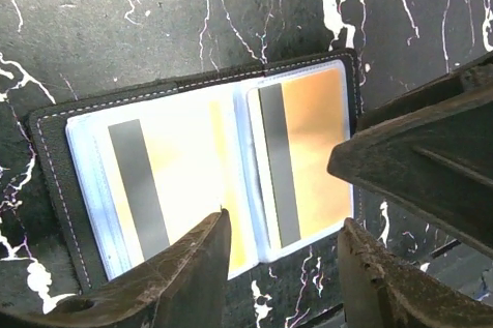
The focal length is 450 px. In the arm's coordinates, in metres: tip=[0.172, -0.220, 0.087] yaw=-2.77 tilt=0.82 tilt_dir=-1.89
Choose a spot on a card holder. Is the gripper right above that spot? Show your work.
Card holder: pixel (172, 149)
Spot straight below the gripper: (200, 178)
Error right in the image: about -0.011 m
Error up in the image: about 0.015 m
Image right, in the arm's axes = (cos(yaw), sin(yaw)) = (cos(-2.77), sin(-2.77)) = (-0.932, -0.363)
Image up, in the arm's axes = (-sin(yaw), cos(yaw)) = (0.363, -0.932)
Move = error right * image right + error up * image up = -0.011 * (-0.932, -0.363) + 0.015 * (0.363, -0.932) = (0.016, -0.010) m
Goal = tip + move = (0.172, -0.220) + (0.016, -0.010) = (0.188, -0.230) m
Distance to move = sqrt(0.016^2 + (-0.010)^2) = 0.019 m
Lined up (within 0.02 m)? 0.019 < 0.02, so yes
